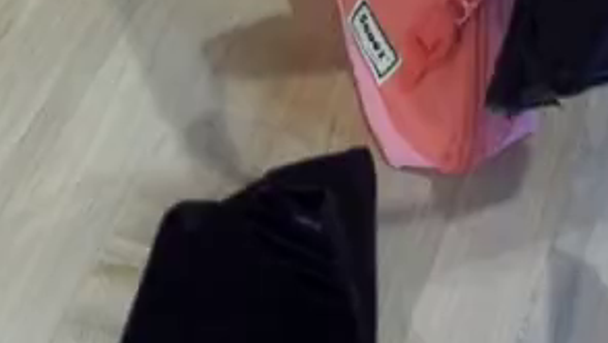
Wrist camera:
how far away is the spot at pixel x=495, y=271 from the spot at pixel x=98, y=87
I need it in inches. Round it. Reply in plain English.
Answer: Roughly 8 in.
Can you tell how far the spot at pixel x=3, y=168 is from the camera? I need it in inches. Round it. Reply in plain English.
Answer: 14 in.
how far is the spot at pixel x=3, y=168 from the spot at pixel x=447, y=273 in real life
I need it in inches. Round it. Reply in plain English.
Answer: Just about 8 in.
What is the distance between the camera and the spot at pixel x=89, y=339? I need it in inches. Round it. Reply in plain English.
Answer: 13 in from the camera.
